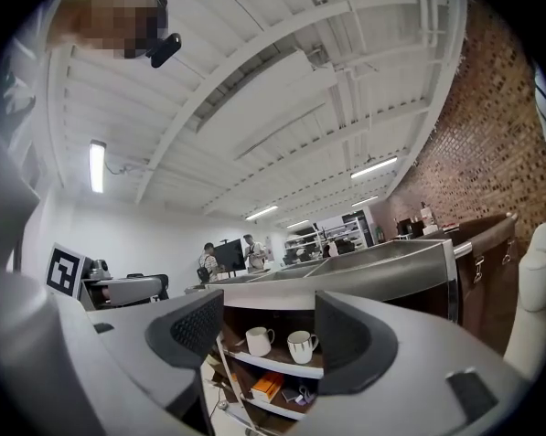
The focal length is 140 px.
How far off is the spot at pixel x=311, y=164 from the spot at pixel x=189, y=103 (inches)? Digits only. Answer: 104.4
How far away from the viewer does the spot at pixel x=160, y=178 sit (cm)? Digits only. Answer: 217.8
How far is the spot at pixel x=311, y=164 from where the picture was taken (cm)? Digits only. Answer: 306.9
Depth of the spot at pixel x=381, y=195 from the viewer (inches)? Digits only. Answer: 164.9
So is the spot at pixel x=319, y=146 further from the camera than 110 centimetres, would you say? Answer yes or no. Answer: yes
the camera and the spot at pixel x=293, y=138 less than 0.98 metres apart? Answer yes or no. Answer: no
